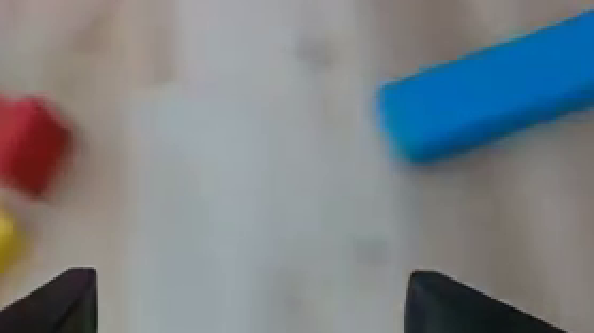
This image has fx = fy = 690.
distance camera to the point at x=199, y=92 ... 25.3cm
camera-nearest of the point at x=436, y=327 and the point at x=276, y=69 ... The point at x=436, y=327
distance between the point at x=199, y=92 and the point at x=445, y=88 ... 8.6cm
